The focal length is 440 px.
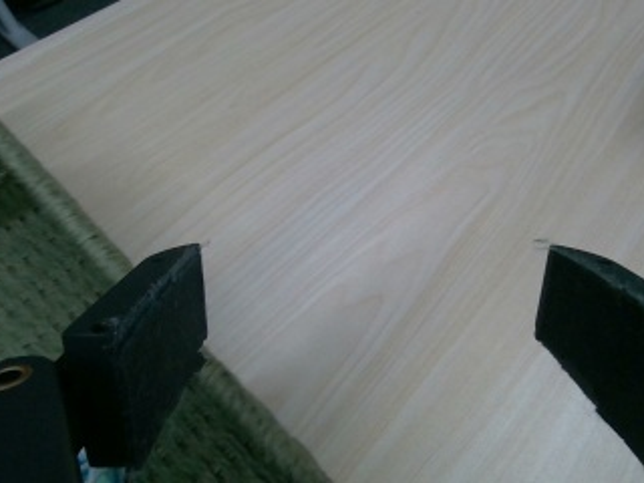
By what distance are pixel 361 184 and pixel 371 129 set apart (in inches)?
2.05

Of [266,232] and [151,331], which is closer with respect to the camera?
[151,331]

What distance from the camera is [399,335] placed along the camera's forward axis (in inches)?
9.81

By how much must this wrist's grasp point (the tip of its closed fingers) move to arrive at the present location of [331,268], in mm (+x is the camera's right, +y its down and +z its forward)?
(-7, 9, 157)

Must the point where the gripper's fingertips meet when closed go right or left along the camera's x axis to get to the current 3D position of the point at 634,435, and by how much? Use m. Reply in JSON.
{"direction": "right", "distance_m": 0.039}

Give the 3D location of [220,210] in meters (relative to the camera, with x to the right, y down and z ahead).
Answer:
(-0.067, -0.021, 0.292)

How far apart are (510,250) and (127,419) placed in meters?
0.258

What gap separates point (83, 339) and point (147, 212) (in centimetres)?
24.4

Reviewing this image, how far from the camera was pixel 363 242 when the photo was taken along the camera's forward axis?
0.279 meters

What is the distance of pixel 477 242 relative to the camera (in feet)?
0.914

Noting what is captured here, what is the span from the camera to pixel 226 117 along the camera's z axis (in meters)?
0.334

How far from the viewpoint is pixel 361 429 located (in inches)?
8.86

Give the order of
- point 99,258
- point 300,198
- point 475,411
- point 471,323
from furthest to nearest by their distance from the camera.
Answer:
point 300,198, point 471,323, point 475,411, point 99,258

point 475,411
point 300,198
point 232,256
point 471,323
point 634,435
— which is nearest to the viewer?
point 634,435

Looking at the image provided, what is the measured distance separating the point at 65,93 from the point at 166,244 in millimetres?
171

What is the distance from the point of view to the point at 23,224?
0.915 feet

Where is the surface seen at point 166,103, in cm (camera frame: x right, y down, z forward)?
(-12.1, -10.7, 34.1)

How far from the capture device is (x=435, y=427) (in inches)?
8.86

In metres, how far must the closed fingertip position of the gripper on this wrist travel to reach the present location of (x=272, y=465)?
0.059

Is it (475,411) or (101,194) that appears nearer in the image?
(475,411)

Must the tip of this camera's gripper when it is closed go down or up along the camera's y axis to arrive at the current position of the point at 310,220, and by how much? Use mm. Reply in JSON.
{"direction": "up", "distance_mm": 21}

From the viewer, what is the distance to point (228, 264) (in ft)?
0.893

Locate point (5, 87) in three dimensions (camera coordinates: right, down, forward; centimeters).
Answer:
(-25.1, -12.2, 35.1)

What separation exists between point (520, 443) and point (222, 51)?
35.9 cm

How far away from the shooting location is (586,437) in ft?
0.727

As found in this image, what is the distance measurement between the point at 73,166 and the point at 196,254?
0.269m

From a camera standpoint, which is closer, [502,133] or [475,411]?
[475,411]
